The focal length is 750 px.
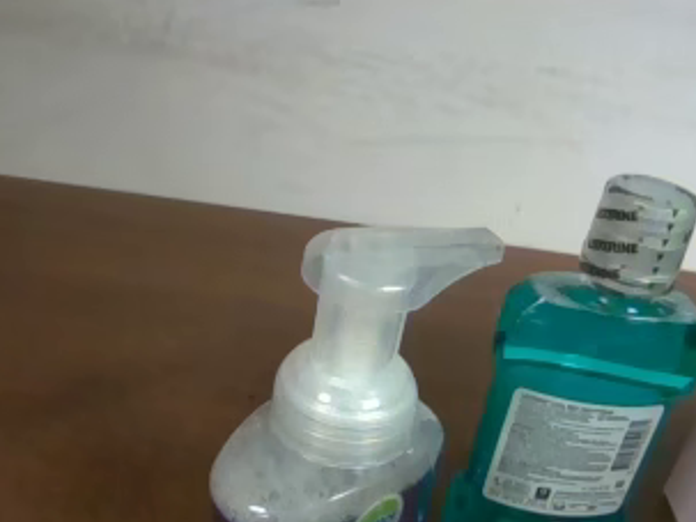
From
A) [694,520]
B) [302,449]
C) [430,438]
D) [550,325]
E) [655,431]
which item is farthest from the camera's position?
[694,520]

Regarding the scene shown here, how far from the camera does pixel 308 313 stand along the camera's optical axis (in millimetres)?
489

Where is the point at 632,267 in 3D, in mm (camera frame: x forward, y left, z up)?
(248, -94, -3)

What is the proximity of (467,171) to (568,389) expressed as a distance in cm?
36.0

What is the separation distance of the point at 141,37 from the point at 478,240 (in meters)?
0.44

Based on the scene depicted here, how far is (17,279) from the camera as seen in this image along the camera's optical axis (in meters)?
0.48

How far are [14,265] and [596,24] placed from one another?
44.1cm

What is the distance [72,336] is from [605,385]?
300mm

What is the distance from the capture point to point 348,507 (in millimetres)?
204

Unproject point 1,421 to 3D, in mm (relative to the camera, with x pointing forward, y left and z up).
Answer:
(355, 169, -78)

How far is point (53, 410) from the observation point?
370 millimetres

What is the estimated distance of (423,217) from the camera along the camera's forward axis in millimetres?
626

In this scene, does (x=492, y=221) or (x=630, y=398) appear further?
(x=492, y=221)

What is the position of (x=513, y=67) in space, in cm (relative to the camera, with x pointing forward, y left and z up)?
(56.8, -12.3, 14.3)

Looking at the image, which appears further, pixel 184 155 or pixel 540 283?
pixel 184 155

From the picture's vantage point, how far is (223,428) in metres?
0.38

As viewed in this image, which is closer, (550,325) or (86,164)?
(550,325)

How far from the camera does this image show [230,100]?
0.59 metres

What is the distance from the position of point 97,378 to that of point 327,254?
254 millimetres

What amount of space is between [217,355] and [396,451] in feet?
0.80

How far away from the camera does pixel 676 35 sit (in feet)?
1.82

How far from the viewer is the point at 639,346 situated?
0.840 feet

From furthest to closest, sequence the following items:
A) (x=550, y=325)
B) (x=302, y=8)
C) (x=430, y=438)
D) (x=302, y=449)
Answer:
(x=302, y=8)
(x=550, y=325)
(x=430, y=438)
(x=302, y=449)
